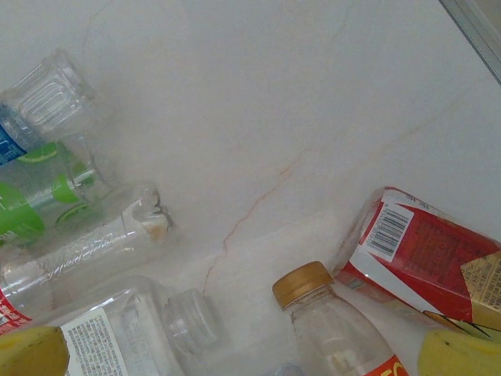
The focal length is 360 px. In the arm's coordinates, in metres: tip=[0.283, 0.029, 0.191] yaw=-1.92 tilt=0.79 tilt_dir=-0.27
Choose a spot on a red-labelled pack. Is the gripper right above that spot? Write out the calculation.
Red-labelled pack: pixel (439, 255)
Going straight down, the gripper lands at: (260, 341)
Gap right in the image ~ 0.107 m
Gap up in the image ~ 0.048 m
Image right, in the arm's axes = (cos(yaw), sin(yaw)) = (cos(-1.92), sin(-1.92)) = (-0.342, -0.940)
Image up, in the arm's axes = (-sin(yaw), cos(yaw)) = (0.940, -0.342)
Move = gap right * image right + gap up * image up = 0.107 * (-0.342, -0.940) + 0.048 * (0.940, -0.342) = (0.009, -0.117) m
New position = tip + move = (0.283, 0.029) + (0.009, -0.117) = (0.292, -0.088) m
Length of the move = sqrt(0.009**2 + (-0.117)**2) = 0.117 m
Lined up (within 0.02 m)? 0.117 >= 0.02, so no
